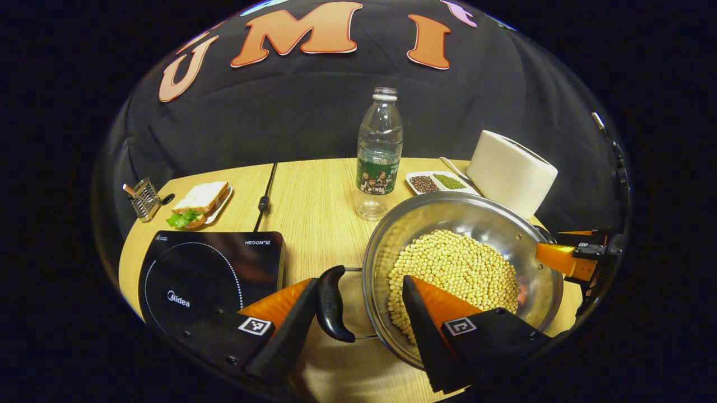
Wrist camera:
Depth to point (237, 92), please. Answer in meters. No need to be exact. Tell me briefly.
It's roughly 0.31 m from the lens.
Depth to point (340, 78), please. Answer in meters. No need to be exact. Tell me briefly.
It's roughly 0.33 m from the lens.
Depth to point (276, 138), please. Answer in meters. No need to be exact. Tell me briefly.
It's roughly 0.43 m from the lens.
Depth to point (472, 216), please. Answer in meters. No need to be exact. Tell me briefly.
It's roughly 0.24 m from the lens.
